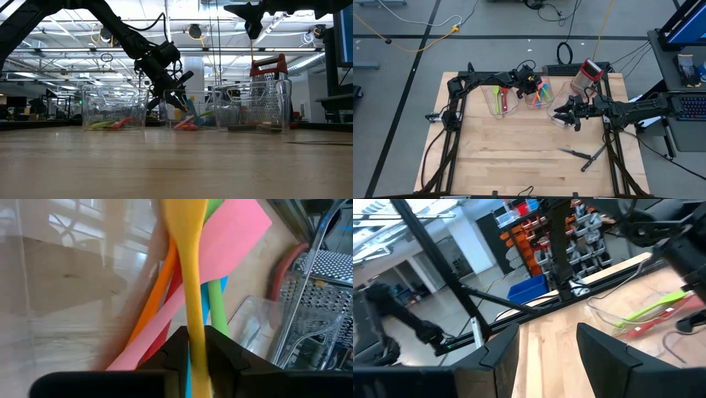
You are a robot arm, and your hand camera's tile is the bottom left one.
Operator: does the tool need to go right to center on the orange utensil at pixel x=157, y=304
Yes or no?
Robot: No.
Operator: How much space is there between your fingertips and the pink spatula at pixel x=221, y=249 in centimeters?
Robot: About 5.6cm.
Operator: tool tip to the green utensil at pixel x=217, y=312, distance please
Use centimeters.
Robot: About 2.8cm.
